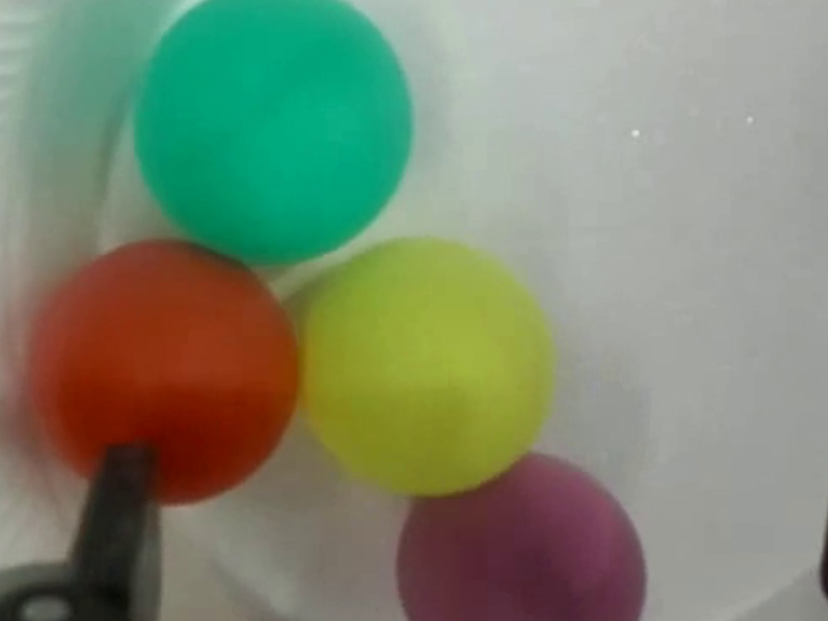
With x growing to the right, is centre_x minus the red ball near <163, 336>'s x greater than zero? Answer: yes
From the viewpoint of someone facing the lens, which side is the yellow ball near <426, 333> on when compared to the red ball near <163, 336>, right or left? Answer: left
